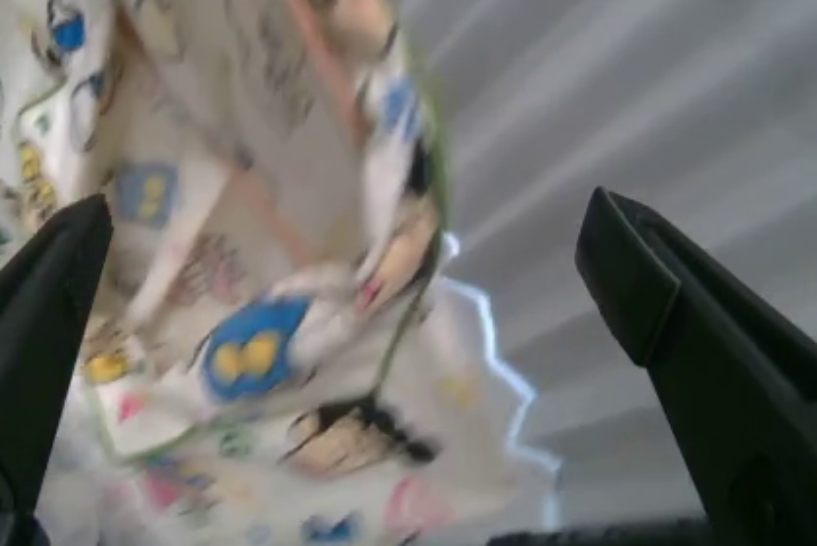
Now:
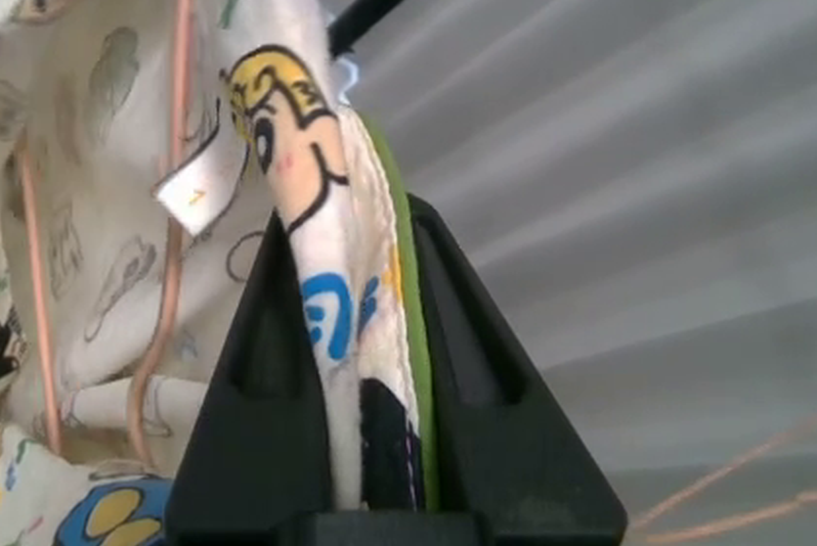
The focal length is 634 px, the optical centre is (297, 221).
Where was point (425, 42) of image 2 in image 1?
out of view
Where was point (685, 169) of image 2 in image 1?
[723, 59]
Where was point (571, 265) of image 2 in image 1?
[626, 185]
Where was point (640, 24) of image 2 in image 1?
out of view
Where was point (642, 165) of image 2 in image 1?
[677, 66]
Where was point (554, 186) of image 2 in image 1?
[590, 110]
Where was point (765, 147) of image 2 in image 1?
[805, 16]
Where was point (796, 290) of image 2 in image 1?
out of view
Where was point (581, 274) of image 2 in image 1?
[638, 193]
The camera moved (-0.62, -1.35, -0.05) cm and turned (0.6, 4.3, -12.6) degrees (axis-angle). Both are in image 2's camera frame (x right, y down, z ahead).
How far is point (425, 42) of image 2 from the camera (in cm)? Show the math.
Match in image 1: out of view, so can't triangulate
Depth by eye ≈ 153.4 cm
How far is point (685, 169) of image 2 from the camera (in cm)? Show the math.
Match in image 1: (723, 59)
Lens distortion: small
Corrected for the turn = (723, 59) rotated by (-0.6, -4.3, 12.6) degrees = (679, 160)
Shift in y = 160 - 169 = -9 px, too small to triangulate
Depth by eye ≈ 104.1 cm
